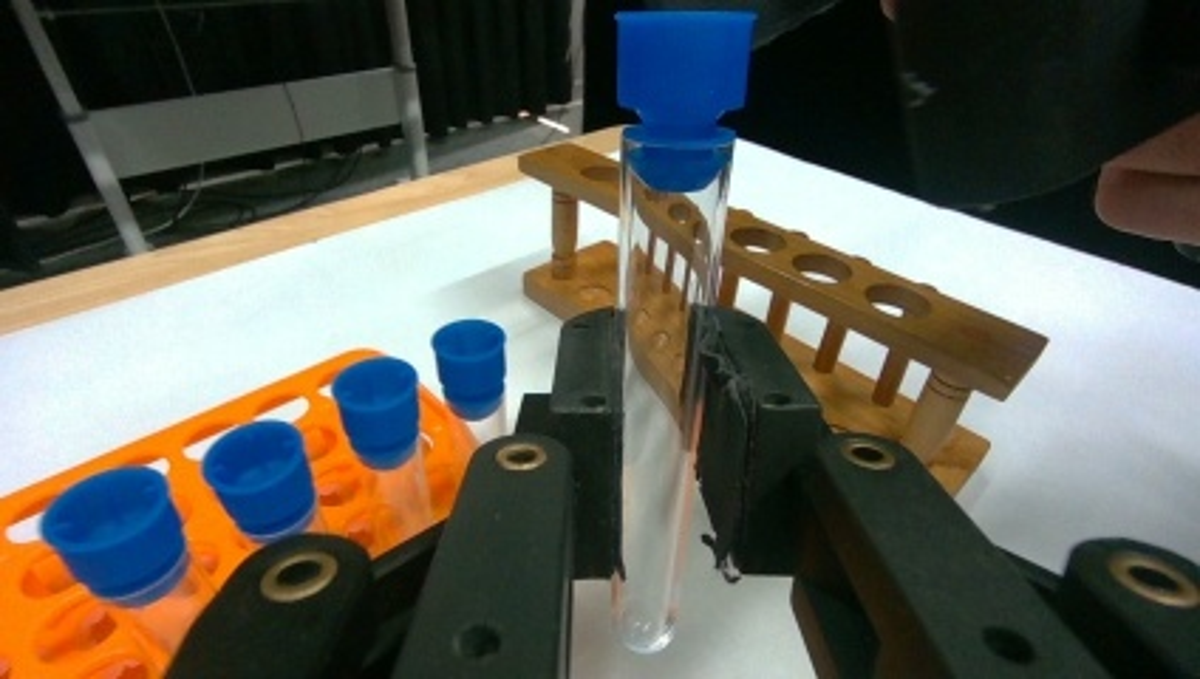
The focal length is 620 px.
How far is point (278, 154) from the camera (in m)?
2.015
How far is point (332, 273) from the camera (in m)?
0.380
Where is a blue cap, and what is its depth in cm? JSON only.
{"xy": [468, 340], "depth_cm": 13.9}
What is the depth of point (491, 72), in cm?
236.1
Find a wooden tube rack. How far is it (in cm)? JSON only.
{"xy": [977, 349], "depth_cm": 19.7}
